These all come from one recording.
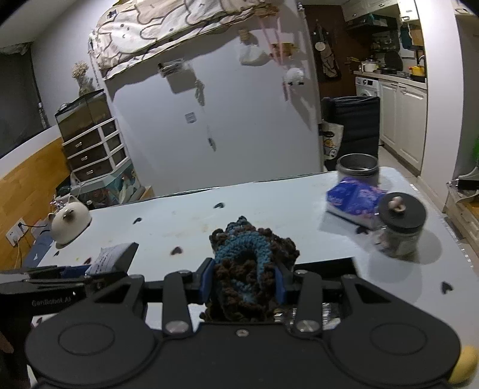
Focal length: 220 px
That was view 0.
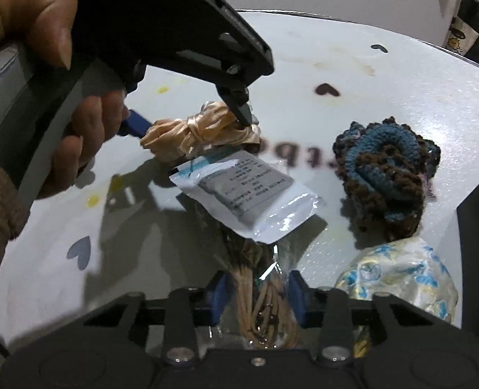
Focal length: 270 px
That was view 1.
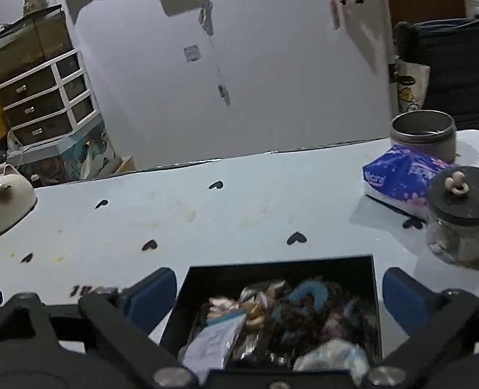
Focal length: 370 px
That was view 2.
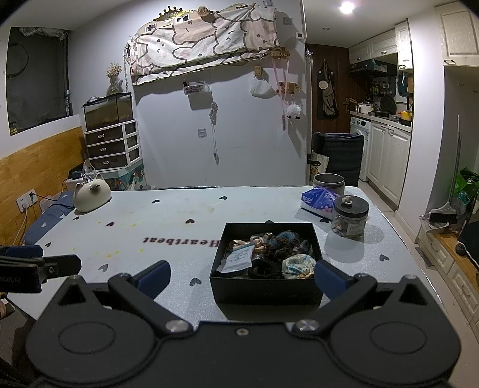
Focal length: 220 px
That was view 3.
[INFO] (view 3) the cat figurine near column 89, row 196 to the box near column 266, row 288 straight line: 78cm.
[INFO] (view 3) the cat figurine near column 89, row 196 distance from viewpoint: 73cm.
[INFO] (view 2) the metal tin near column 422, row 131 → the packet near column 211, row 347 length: 47cm.
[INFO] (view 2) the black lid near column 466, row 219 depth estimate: 33cm.
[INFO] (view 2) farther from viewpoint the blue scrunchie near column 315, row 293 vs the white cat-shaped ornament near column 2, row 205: The white cat-shaped ornament.
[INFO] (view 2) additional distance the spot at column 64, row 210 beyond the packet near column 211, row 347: 44cm.
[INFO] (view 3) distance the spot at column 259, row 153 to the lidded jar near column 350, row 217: 99cm.
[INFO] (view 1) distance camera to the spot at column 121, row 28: 10cm.
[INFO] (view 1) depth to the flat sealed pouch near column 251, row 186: 18cm.
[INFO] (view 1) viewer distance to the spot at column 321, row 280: 16cm.
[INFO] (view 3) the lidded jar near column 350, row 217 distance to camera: 51cm.
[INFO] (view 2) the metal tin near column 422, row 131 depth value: 54cm.
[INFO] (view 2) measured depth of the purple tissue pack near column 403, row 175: 45cm.
